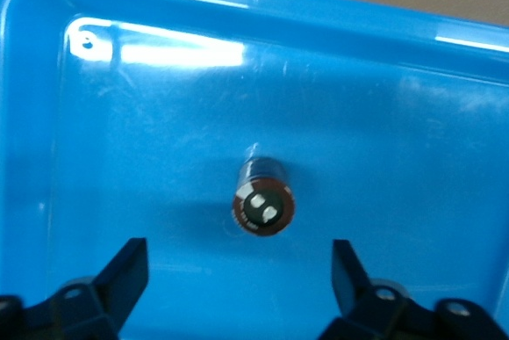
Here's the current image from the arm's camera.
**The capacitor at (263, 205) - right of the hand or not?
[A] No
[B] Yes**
B

